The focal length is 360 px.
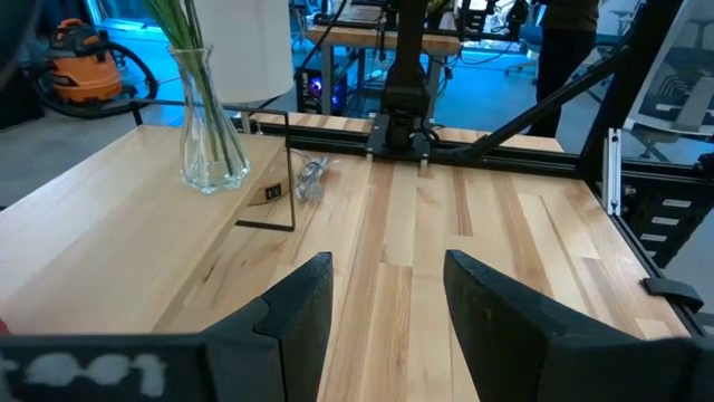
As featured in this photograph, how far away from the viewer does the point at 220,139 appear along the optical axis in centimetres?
33.6

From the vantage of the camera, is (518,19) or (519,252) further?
(518,19)

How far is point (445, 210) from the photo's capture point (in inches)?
23.37

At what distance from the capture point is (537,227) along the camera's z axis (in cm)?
56.6

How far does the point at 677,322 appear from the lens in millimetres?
425

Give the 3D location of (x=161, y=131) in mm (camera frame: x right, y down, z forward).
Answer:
(-248, -92, 450)

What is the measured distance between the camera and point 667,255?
2.409 feet

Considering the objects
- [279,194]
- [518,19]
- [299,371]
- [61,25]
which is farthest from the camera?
[61,25]

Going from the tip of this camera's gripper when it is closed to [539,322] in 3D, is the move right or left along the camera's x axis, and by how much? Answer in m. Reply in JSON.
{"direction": "right", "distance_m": 0.022}

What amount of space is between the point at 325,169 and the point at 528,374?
61.3 centimetres

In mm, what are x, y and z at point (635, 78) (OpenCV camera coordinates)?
(449, -204, 581)

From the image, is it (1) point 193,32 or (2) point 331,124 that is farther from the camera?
(2) point 331,124

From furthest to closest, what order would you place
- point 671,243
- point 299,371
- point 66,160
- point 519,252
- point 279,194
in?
point 66,160 → point 671,243 → point 279,194 → point 519,252 → point 299,371

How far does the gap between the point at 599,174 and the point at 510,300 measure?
740mm

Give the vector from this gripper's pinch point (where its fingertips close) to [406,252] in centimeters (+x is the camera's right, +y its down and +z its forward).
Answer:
(5.6, 4.8, 39.6)

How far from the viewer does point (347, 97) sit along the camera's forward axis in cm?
294.9

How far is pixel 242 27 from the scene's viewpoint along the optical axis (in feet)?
1.439

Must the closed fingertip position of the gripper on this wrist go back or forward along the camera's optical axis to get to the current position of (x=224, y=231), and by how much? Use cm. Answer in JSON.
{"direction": "forward", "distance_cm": 19.9}

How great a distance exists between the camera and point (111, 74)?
3.033m

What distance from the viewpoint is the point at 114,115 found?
9.742 ft

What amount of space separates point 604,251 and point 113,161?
2.131ft

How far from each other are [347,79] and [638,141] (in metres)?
2.055

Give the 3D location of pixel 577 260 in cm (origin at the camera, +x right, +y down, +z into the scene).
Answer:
(30.8, 7.9, 50.7)

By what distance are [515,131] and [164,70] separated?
3797mm

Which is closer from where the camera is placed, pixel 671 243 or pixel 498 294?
pixel 498 294

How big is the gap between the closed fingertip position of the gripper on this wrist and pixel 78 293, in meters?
0.241

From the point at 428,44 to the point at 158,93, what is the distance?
2589 mm
